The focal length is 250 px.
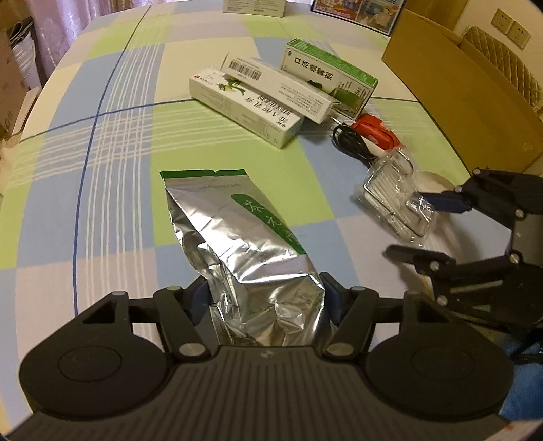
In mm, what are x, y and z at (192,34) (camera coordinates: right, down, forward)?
(-127, -309, 335)

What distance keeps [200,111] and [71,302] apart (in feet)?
0.73

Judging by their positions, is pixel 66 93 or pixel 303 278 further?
pixel 66 93

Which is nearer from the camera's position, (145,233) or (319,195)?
(145,233)

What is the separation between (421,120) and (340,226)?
261 millimetres

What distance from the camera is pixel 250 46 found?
0.33m

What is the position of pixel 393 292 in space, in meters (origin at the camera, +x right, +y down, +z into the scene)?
(0.105, 0.064, 0.186)

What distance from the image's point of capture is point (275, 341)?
4.61 inches

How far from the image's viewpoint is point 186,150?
22.2 cm

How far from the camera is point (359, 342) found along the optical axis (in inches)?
2.46

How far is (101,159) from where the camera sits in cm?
20.3

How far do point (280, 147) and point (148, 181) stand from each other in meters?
0.13

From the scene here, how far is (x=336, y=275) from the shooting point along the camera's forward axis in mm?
188

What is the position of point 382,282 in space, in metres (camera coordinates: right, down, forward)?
(0.095, 0.055, 0.189)

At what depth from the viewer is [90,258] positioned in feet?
0.53

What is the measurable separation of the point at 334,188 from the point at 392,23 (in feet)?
1.94

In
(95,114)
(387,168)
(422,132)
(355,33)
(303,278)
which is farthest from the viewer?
(355,33)

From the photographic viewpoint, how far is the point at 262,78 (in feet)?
0.73

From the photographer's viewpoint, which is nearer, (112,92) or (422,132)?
(112,92)

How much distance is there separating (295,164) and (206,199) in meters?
0.12

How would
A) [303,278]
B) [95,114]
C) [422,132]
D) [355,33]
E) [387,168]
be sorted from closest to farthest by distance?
[303,278] < [387,168] < [95,114] < [422,132] < [355,33]

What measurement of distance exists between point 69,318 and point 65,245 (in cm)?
6.1

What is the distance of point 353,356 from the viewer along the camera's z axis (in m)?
0.06
